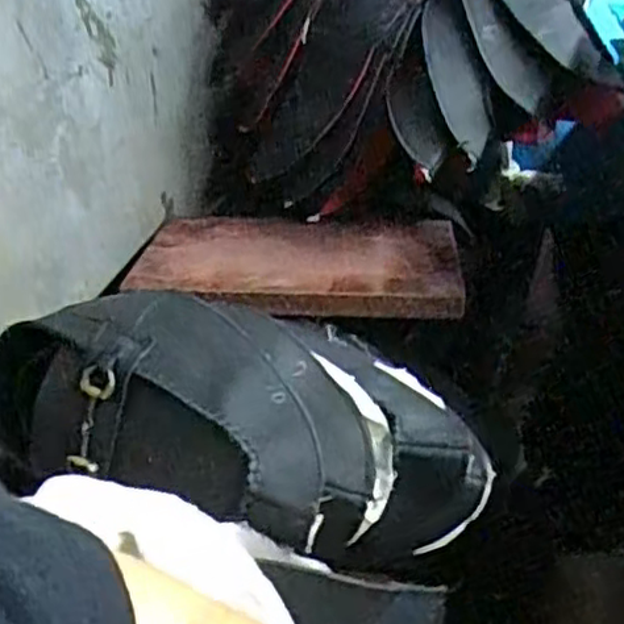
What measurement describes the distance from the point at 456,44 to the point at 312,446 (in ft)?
1.307

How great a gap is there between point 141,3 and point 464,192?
370 millimetres

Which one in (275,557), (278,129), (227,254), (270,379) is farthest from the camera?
(278,129)

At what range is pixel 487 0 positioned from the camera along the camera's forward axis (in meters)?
0.687

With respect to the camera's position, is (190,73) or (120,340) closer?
(120,340)

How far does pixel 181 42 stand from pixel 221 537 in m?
0.526

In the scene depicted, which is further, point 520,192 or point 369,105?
point 520,192

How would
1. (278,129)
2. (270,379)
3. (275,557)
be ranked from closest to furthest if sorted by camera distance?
(275,557)
(270,379)
(278,129)

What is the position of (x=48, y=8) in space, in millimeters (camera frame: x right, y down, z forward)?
(-199, -228, 612)

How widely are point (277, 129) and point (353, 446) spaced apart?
42.1cm

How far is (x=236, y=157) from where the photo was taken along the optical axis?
2.775 feet

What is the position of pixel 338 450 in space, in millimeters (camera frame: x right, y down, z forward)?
(15, 79, 481)

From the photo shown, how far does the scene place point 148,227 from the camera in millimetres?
799

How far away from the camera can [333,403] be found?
0.507 meters

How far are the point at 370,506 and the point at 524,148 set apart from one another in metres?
0.476

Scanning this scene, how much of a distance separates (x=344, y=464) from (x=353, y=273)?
0.246 m

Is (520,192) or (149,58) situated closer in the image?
(149,58)

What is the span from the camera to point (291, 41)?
0.741 metres

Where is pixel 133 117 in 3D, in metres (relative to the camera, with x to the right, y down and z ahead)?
(-0.167, -0.182, 0.769)

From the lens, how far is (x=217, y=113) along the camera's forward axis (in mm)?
861

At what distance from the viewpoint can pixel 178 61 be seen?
0.806 metres

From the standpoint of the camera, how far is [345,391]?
51.3 cm

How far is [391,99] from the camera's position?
0.739 meters
